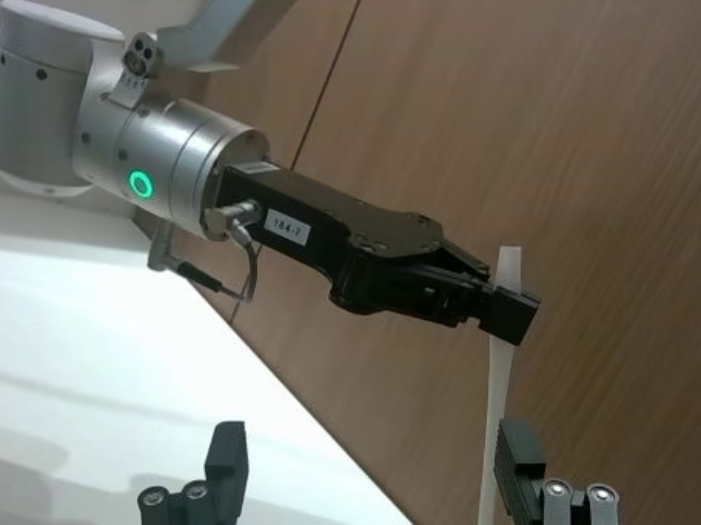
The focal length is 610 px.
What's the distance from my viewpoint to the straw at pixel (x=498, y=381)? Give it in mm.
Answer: 259 mm
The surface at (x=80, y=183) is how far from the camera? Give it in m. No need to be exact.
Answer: 0.31 m
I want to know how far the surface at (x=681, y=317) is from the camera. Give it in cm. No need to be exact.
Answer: 42 cm
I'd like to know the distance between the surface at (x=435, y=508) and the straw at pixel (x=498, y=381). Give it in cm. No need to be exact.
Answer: 33 cm
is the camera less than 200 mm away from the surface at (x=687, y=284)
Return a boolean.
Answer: False
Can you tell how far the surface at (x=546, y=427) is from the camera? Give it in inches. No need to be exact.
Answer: 19 in
